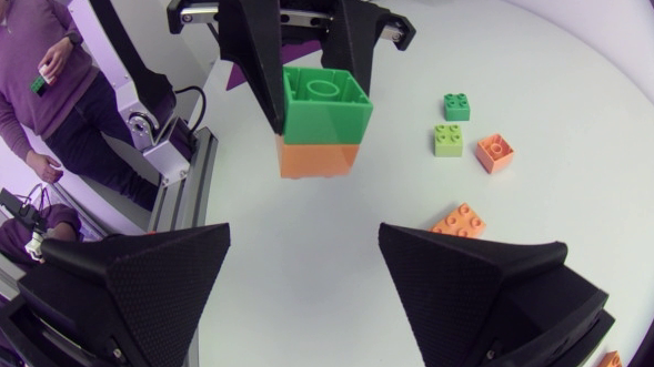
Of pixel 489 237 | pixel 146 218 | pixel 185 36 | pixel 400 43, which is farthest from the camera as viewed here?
pixel 185 36

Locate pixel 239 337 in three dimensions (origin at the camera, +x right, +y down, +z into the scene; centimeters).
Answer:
(-8.2, 15.3, 20.3)

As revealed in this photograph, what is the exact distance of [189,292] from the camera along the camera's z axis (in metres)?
0.071

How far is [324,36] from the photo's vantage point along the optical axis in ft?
0.469

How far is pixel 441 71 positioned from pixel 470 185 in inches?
8.65

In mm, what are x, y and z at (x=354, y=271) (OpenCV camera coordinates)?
(26, 79, 218)

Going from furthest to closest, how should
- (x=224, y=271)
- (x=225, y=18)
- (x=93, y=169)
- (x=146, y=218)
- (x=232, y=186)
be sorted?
(x=146, y=218) → (x=93, y=169) → (x=232, y=186) → (x=224, y=271) → (x=225, y=18)

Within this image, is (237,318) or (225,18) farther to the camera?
(237,318)

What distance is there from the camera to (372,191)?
26.3 centimetres

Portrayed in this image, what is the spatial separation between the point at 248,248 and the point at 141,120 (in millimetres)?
214

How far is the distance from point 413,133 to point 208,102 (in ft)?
1.647

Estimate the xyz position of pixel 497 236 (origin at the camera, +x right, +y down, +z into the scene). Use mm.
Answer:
(156, 51, 188)

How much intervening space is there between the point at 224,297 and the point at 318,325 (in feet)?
0.353

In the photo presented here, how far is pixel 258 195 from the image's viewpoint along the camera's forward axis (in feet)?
1.016

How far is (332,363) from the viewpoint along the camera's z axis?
0.171 m

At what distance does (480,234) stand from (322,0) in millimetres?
223

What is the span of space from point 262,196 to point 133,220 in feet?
3.576

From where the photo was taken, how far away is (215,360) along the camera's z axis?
0.625 feet

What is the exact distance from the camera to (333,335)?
0.187m

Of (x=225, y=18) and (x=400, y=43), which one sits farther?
(x=400, y=43)

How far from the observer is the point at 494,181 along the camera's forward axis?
0.219m

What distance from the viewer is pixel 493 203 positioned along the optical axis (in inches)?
8.15

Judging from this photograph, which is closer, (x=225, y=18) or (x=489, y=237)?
(x=225, y=18)
